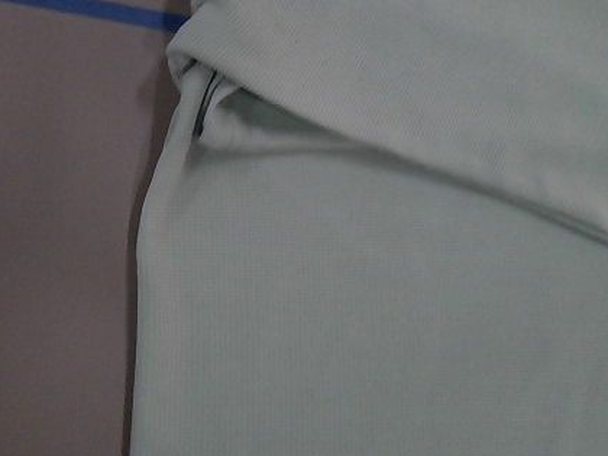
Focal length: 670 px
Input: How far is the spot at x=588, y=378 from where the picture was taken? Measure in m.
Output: Somewhere near 0.347 m.
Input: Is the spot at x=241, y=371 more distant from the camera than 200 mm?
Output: Yes.
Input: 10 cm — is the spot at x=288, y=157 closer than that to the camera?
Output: No.
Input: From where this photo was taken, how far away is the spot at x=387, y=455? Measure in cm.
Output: About 31.2 cm from the camera.
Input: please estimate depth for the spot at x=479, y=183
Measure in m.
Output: I'd estimate 0.349 m.
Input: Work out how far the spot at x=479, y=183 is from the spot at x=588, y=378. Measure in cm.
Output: Somewhere around 11.2 cm.
